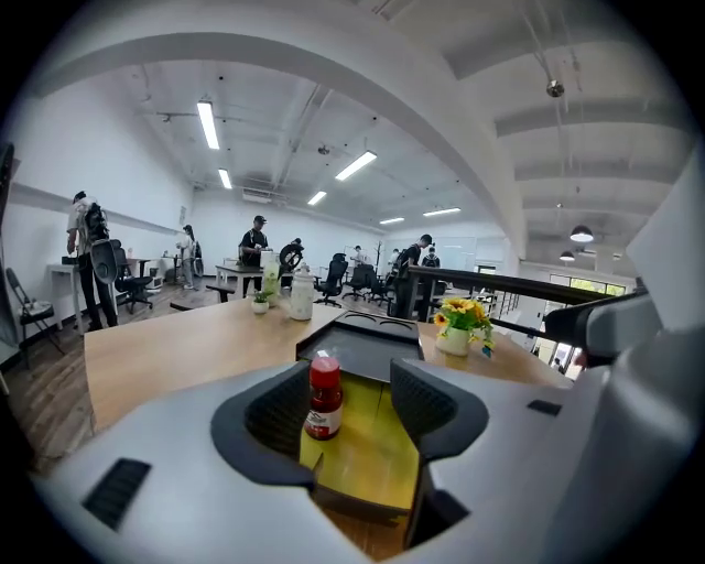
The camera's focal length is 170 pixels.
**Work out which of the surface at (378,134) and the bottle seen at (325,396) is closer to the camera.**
The bottle seen at (325,396)

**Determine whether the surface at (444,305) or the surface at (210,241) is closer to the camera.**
The surface at (444,305)

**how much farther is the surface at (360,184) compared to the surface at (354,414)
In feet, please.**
14.3 ft

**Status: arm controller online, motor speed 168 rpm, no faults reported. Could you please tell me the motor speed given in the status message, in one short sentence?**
The motor speed is 168 rpm.

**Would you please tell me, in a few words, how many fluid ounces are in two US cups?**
16 fluid ounces

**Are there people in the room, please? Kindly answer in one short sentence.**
Yes, there are several people in the room.

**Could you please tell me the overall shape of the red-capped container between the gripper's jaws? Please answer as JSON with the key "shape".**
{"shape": "cylindrical"}

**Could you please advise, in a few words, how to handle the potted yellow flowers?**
Hold the pot, not the petals.

